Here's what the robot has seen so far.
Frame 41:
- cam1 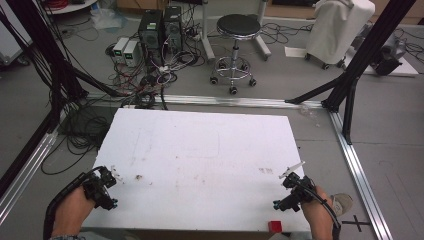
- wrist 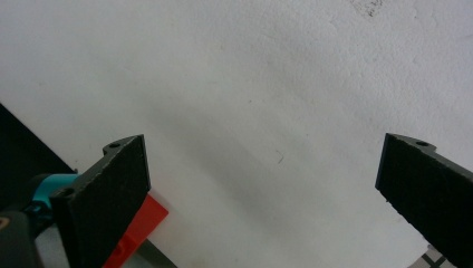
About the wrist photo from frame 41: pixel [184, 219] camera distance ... 156 millimetres
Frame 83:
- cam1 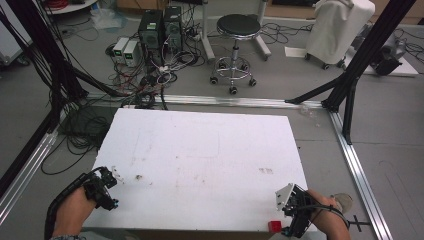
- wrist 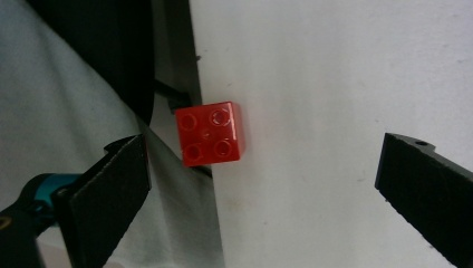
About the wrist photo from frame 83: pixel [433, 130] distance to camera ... 161 millimetres
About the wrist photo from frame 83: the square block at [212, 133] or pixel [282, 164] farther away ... Pixel [282, 164]
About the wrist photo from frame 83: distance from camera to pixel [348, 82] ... 160 millimetres
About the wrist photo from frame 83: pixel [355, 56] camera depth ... 159 millimetres
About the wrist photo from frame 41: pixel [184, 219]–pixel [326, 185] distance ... 92 millimetres
